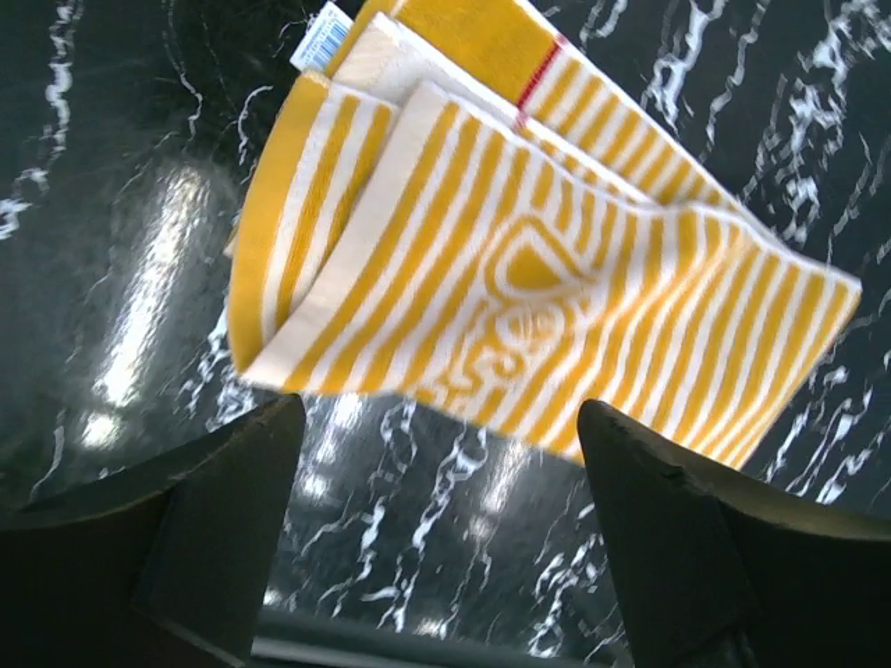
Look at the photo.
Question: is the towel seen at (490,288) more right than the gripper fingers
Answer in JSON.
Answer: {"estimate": true}

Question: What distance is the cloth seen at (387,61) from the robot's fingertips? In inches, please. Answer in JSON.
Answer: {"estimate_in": 7.6}

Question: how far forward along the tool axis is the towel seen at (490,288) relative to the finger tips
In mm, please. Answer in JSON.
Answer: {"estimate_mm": 127}

